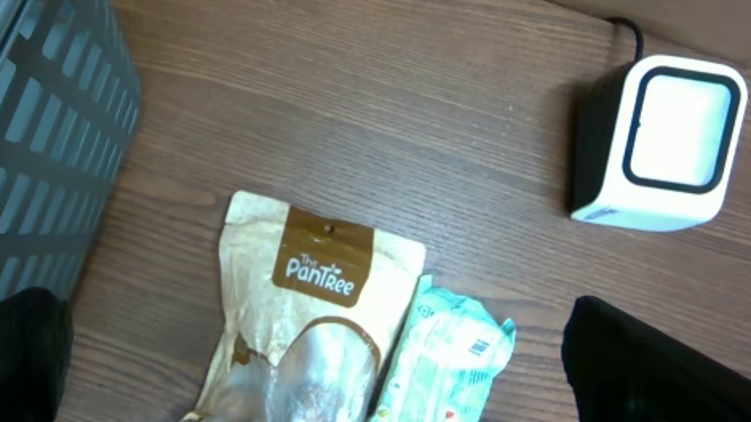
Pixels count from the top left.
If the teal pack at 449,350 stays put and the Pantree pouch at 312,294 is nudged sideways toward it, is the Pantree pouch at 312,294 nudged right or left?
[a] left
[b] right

[b] right

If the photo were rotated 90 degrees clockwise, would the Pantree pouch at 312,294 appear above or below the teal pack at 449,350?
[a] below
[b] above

[b] above

